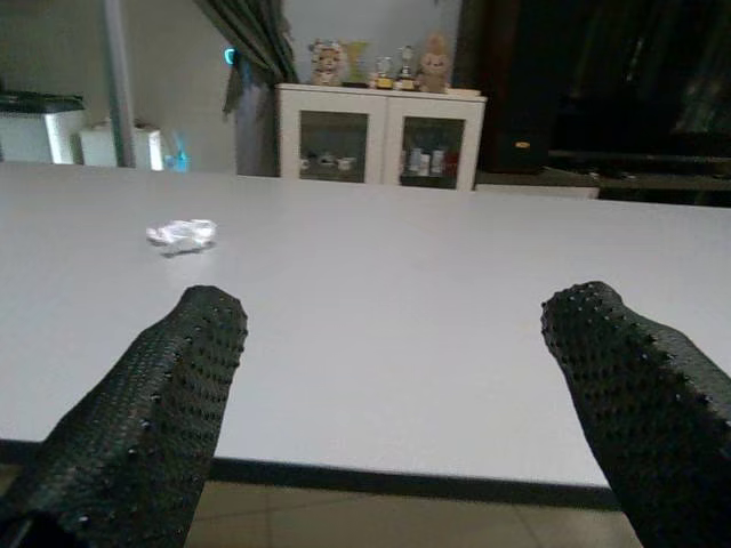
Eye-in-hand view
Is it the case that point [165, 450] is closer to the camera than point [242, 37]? Yep.
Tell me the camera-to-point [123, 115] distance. 1487 millimeters.
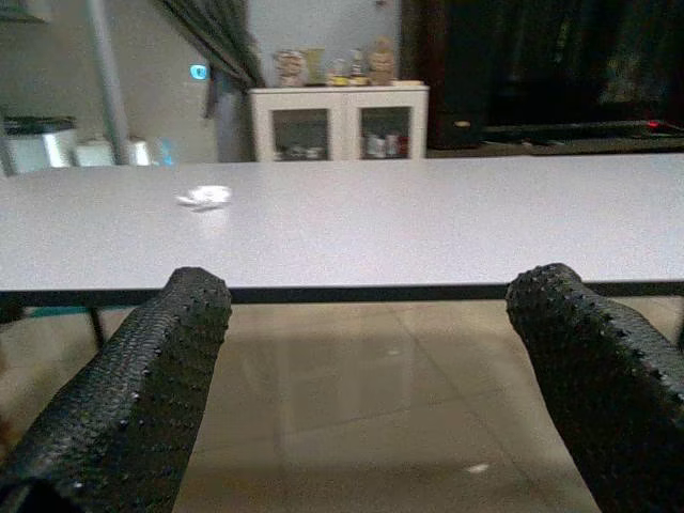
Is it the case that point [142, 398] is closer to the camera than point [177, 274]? Yep.
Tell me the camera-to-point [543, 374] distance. 89 millimeters.
